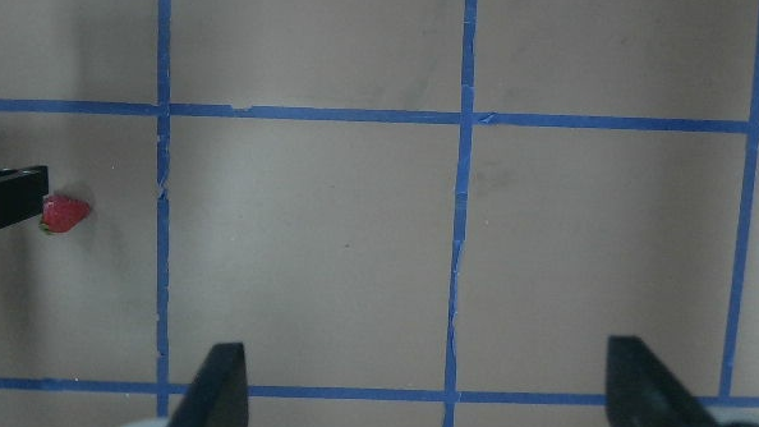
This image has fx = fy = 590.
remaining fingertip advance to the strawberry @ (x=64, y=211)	0.298 meters
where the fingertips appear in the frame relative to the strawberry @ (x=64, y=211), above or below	below
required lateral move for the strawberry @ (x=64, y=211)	left
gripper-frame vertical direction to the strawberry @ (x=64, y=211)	down
